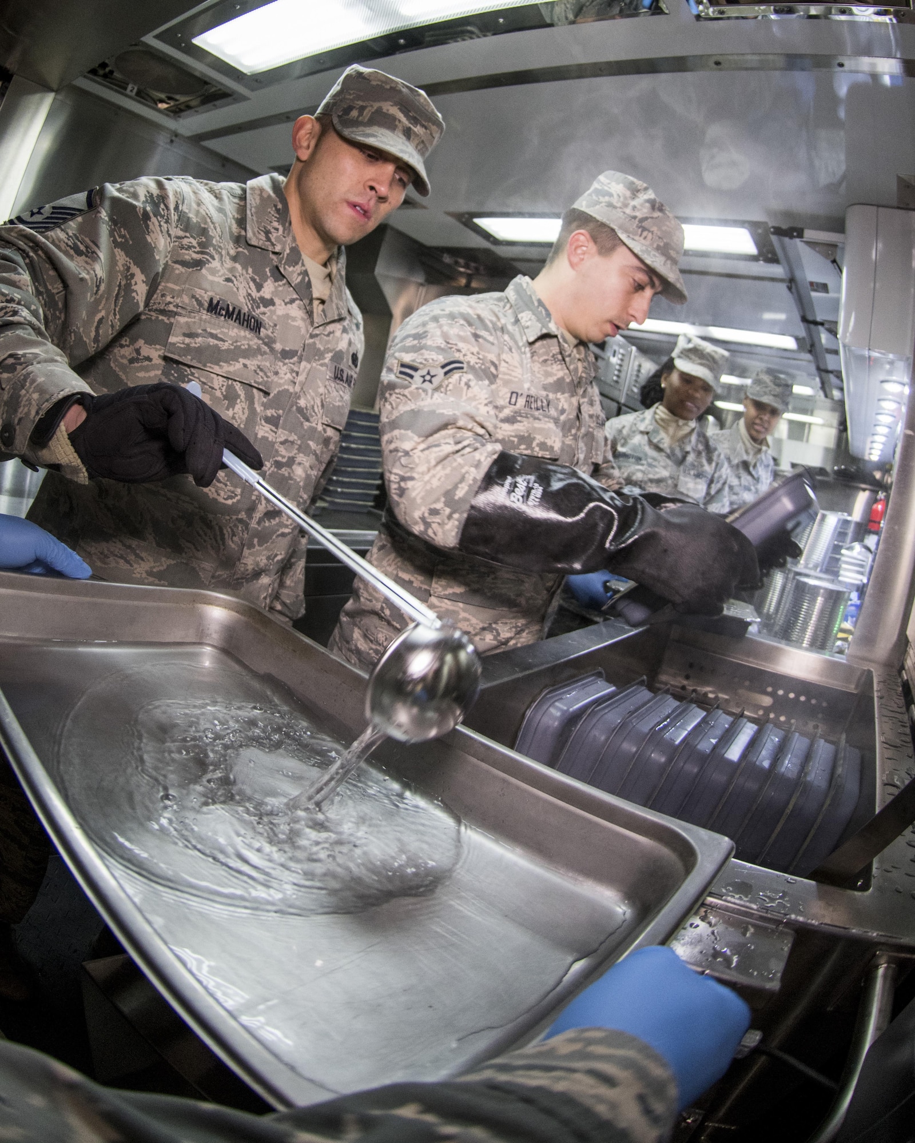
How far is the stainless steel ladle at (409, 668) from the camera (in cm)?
78.5
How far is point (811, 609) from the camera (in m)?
2.201
